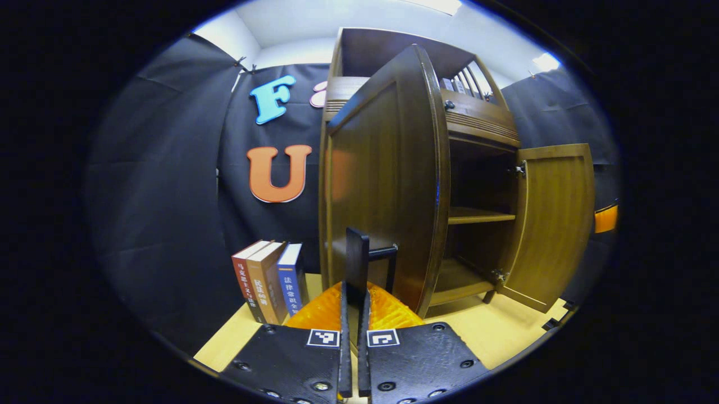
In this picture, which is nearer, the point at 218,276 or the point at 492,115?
the point at 492,115

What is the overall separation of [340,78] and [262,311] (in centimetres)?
71.6

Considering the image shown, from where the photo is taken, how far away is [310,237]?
2.692ft

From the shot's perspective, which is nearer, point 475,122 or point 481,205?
point 475,122

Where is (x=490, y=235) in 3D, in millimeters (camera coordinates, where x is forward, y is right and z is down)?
(504, 478, 129)

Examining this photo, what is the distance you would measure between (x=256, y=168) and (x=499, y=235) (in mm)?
1058

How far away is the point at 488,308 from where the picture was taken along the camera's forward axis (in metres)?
0.40

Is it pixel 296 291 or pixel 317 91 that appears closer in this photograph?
pixel 296 291

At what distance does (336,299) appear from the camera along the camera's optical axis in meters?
0.11

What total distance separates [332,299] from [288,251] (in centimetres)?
37.7

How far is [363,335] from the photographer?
6.4cm

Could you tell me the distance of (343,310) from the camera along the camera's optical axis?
92mm

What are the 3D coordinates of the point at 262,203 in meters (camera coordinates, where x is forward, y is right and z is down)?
(0.777, -0.451, 0.001)

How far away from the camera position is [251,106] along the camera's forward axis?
731mm

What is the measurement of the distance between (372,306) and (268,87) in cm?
116.5

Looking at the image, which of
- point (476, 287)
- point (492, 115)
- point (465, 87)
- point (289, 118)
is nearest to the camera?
point (492, 115)

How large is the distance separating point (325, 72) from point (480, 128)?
3.063 feet

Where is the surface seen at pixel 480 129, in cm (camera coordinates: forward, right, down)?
(34.8, 32.2, -22.0)

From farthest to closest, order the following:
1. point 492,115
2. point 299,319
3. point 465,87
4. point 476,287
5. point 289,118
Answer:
point 289,118 > point 465,87 > point 476,287 > point 492,115 > point 299,319

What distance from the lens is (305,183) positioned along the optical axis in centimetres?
80.1

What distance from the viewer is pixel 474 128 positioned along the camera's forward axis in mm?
346

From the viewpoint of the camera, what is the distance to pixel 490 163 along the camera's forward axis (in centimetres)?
50.7

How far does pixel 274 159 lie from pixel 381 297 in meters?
0.85
